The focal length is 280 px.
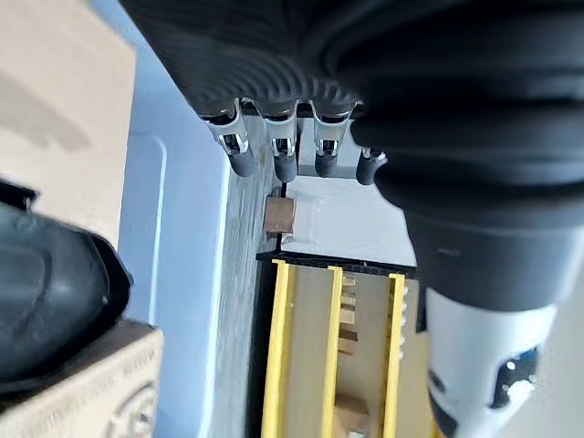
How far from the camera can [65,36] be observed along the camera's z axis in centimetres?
18.3

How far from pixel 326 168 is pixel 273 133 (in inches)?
1.69

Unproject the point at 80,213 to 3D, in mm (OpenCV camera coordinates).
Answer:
(-154, -15, 203)

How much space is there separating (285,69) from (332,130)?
0.254 feet

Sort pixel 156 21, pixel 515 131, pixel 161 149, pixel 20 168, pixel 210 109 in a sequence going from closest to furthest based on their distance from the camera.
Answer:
pixel 515 131, pixel 156 21, pixel 210 109, pixel 20 168, pixel 161 149

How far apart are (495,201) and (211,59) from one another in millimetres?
72

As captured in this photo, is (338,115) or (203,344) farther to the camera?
(203,344)

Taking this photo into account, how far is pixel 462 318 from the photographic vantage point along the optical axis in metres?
0.060

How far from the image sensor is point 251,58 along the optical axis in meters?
0.070

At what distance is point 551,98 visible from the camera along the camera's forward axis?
1.64 inches

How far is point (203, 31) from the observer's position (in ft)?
0.210

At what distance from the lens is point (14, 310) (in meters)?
0.165

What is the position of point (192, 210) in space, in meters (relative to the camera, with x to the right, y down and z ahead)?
(-0.119, -0.028, 0.320)

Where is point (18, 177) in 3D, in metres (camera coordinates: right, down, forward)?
(-0.161, -0.033, 0.164)

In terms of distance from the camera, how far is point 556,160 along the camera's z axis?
0.044m

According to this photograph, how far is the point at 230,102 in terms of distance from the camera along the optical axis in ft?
0.326

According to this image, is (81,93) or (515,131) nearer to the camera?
(515,131)

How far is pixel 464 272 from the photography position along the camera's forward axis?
0.186 ft

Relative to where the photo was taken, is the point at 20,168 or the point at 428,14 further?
the point at 20,168

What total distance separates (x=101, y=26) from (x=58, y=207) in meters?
0.137

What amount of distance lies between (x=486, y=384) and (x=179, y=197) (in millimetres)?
318

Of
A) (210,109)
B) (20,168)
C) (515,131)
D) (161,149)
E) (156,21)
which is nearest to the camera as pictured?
(515,131)

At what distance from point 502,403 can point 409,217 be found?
0.045 meters
